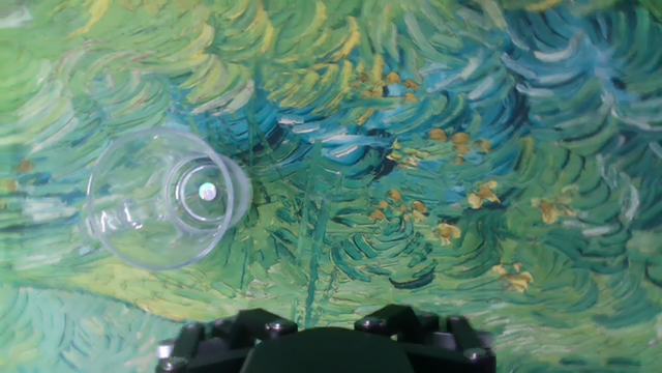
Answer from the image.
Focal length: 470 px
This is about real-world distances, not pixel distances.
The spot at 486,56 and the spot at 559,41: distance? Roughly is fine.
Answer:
7 centimeters.
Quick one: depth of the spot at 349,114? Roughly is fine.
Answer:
43 centimeters.
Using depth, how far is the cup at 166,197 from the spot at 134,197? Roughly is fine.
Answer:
3 centimeters.
